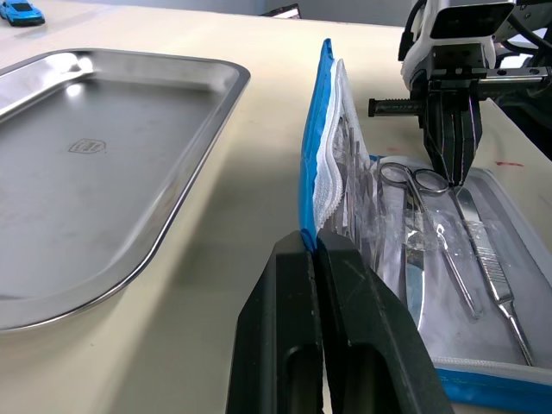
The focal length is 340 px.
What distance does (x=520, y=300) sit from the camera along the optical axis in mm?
156

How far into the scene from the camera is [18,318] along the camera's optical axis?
4.48 inches

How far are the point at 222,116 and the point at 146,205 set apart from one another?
3.62 inches

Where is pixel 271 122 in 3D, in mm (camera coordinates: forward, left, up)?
(292, 6, 73)

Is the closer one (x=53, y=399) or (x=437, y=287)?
(x=53, y=399)

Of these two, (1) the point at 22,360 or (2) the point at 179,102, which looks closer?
(1) the point at 22,360

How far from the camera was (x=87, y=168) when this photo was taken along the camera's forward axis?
8.83 inches

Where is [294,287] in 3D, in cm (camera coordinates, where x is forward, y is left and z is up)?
(6.8, -0.3, -1.6)

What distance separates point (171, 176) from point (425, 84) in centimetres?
19.1

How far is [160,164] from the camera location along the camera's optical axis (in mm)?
232

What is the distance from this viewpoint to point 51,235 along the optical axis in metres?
0.176

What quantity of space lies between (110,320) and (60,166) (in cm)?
13.3

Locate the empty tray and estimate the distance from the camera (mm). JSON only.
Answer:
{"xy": [103, 164], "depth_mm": 229}

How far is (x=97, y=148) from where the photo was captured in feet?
0.800

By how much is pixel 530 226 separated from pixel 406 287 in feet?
0.329

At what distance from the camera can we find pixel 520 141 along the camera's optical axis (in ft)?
0.933

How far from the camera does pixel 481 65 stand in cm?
22.6

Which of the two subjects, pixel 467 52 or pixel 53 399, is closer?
pixel 53 399
